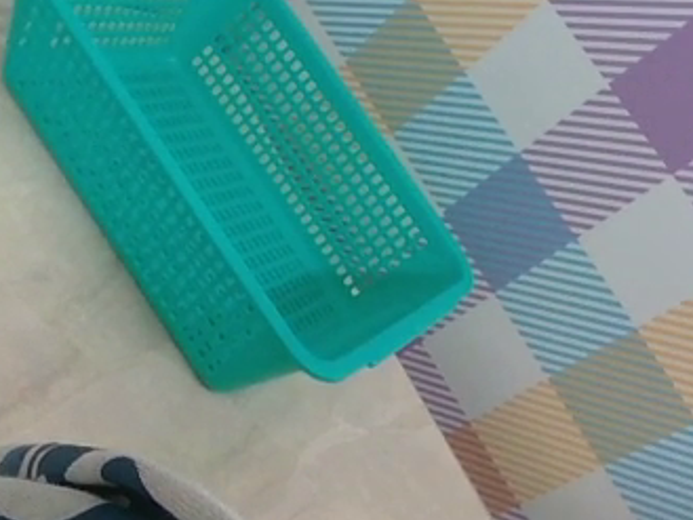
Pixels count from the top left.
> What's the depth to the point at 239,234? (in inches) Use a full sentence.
The camera is separated from the point at 239,234 by 26.0 in.
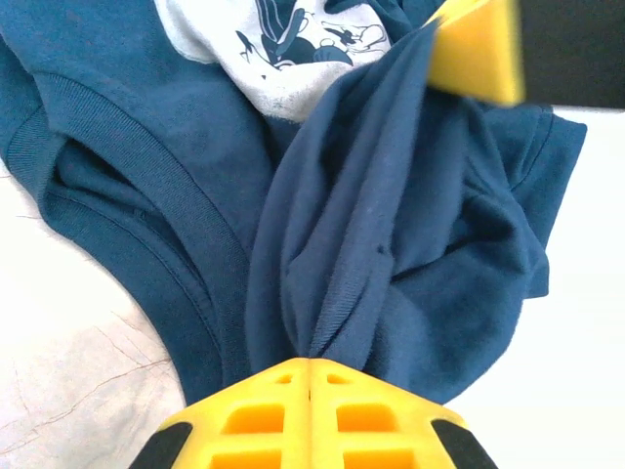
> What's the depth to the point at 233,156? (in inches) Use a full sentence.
The camera is separated from the point at 233,156 by 7.3 in.
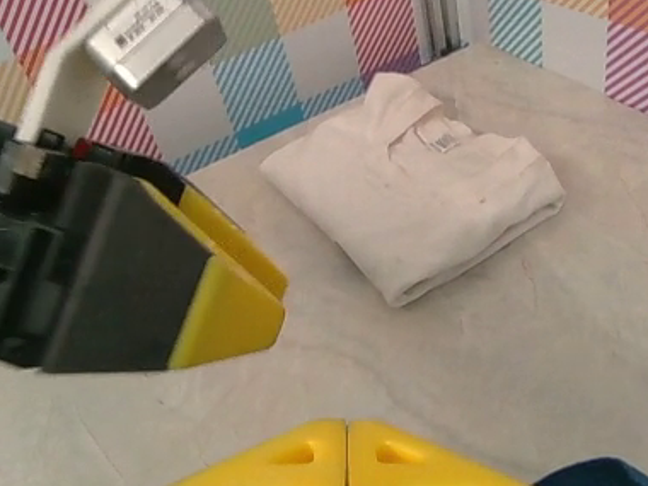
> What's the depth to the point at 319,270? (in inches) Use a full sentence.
The camera is separated from the point at 319,270 by 21.4 in.
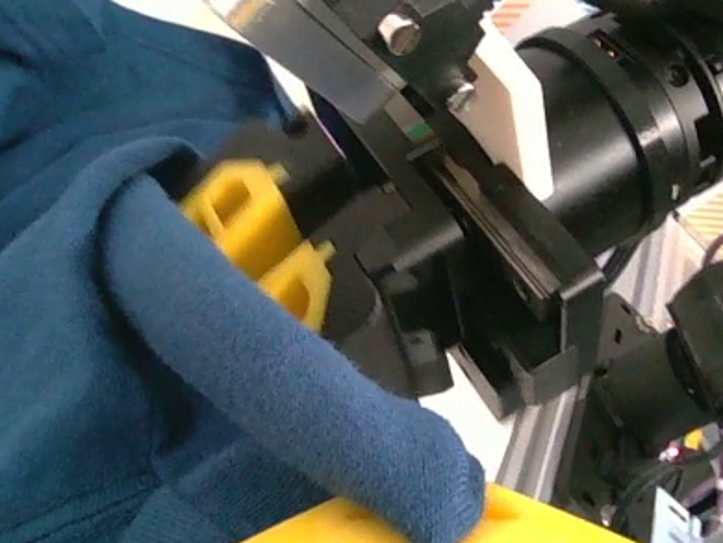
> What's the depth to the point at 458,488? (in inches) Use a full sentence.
The camera is separated from the point at 458,488 by 3.0 in.
